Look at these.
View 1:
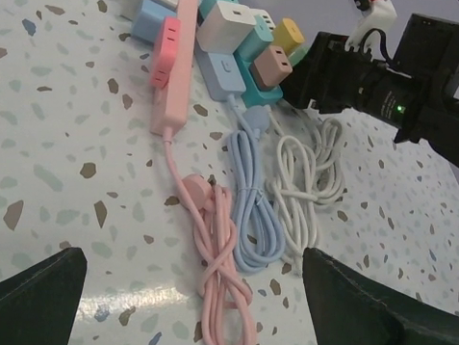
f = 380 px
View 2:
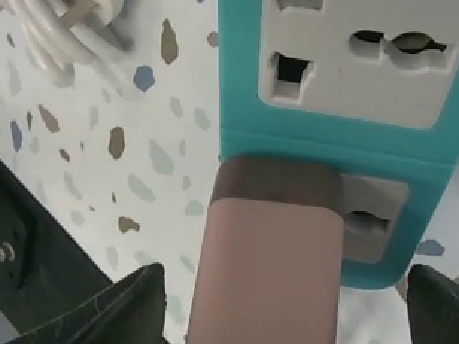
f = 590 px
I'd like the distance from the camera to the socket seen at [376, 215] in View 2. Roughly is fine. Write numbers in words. one hundred twenty millimetres
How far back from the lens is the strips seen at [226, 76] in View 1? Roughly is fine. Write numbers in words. four hundred ninety-three millimetres
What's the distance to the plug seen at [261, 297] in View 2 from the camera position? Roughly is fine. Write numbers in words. ninety-six millimetres
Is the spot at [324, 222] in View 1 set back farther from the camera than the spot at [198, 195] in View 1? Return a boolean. true
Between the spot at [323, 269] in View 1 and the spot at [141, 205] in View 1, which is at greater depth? the spot at [141, 205] in View 1
